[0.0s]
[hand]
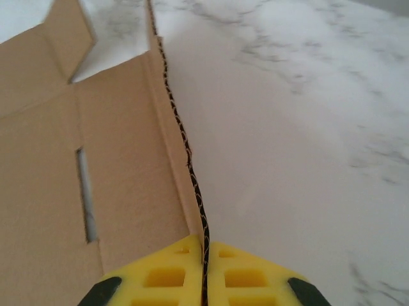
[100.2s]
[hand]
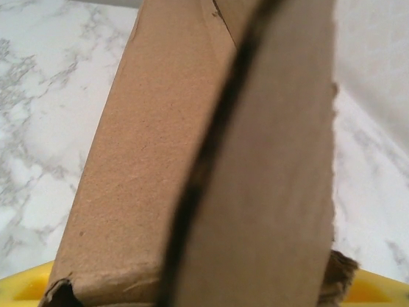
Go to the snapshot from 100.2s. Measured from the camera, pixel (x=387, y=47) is twenty-one inches away.
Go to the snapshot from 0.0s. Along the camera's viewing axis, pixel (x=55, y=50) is seven inches out.
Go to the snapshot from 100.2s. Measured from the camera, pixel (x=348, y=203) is fourteen inches away.
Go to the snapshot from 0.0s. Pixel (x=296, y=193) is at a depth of five inches.
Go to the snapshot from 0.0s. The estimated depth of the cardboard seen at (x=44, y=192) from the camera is six inches.
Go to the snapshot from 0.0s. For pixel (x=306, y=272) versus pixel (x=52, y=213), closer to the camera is pixel (x=306, y=272).
